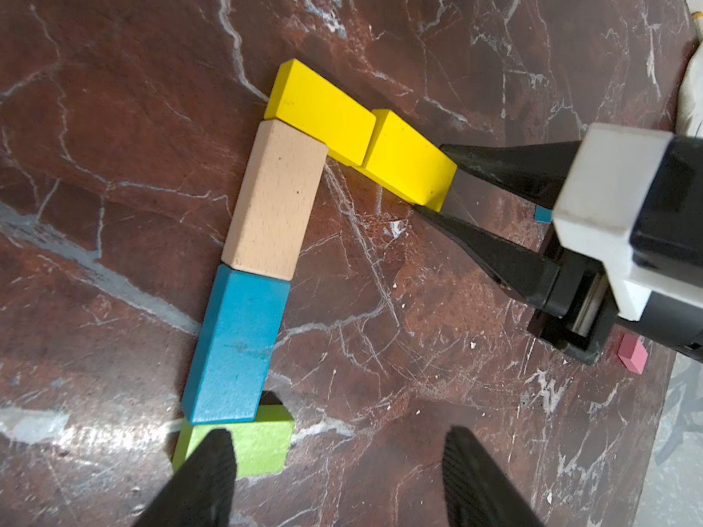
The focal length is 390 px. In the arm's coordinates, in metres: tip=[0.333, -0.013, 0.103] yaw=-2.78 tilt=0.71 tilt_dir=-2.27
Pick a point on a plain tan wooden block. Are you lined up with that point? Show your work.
Plain tan wooden block: pixel (282, 176)
Going straight down, the gripper lands at: (226, 340)
Offset right in the image ≈ 0.026 m
Offset up in the image ≈ 0.062 m
Image right, in the arm's axes = (cos(yaw), sin(yaw)) = (cos(-2.78), sin(-2.78)) = (-0.935, -0.354)
Image up, in the arm's axes = (-sin(yaw), cos(yaw)) = (0.354, -0.935)
Move = offset right × image right + offset up × image up = 0.026 × (-0.935, -0.354) + 0.062 × (0.354, -0.935) = (-0.002, -0.067) m
Goal = tip + move = (0.333, -0.013) + (-0.002, -0.067) = (0.331, -0.080) m
Length of the move = √((-0.002)² + (-0.067)²) = 0.067 m
Lined up (within 0.02 m)? 0.067 ≥ 0.02, so no
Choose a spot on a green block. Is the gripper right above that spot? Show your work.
Green block: pixel (259, 438)
Going straight down, the gripper lands at: (226, 340)
Offset right in the image ≈ 0.014 m
Offset up in the image ≈ -0.048 m
Image right, in the arm's axes = (cos(yaw), sin(yaw)) = (cos(-2.78), sin(-2.78)) = (-0.935, -0.354)
Image up, in the arm's axes = (-sin(yaw), cos(yaw)) = (0.354, -0.935)
Move = offset right × image right + offset up × image up = 0.014 × (-0.935, -0.354) + (-0.048) × (0.354, -0.935) = (-0.030, 0.040) m
Goal = tip + move = (0.333, -0.013) + (-0.030, 0.040) = (0.303, 0.027) m
Length of the move = √((-0.030)² + 0.040²) = 0.050 m
Lined up (within 0.02 m)? 0.050 ≥ 0.02, so no
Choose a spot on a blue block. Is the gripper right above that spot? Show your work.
Blue block: pixel (247, 299)
Going straight down, the gripper lands at: (226, 340)
Offset right in the image ≈ 0.010 m
Offset up in the image ≈ 0.014 m
Image right, in the arm's axes = (cos(yaw), sin(yaw)) = (cos(-2.78), sin(-2.78)) = (-0.935, -0.354)
Image up, in the arm's axes = (-sin(yaw), cos(yaw)) = (0.354, -0.935)
Move = offset right × image right + offset up × image up = 0.010 × (-0.935, -0.354) + 0.014 × (0.354, -0.935) = (-0.004, -0.017) m
Goal = tip + move = (0.333, -0.013) + (-0.004, -0.017) = (0.329, -0.030) m
Length of the move = √((-0.004)² + (-0.017)²) = 0.017 m
Lined up (within 0.02 m)? 0.017 < 0.02, so yes
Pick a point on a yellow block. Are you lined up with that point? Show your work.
Yellow block: pixel (309, 102)
Going straight down, the gripper lands at: (226, 340)
Offset right in the image ≈ 0.040 m
Offset up in the image ≈ 0.092 m
Image right, in the arm's axes = (cos(yaw), sin(yaw)) = (cos(-2.78), sin(-2.78)) = (-0.935, -0.354)
Image up, in the arm's axes = (-sin(yaw), cos(yaw)) = (0.354, -0.935)
Move = offset right × image right + offset up × image up = 0.040 × (-0.935, -0.354) + 0.092 × (0.354, -0.935) = (-0.005, -0.100) m
Goal = tip + move = (0.333, -0.013) + (-0.005, -0.100) = (0.328, -0.113) m
Length of the move = √((-0.005)² + (-0.100)²) = 0.100 m
Lined up (within 0.02 m)? 0.100 ≥ 0.02, so no
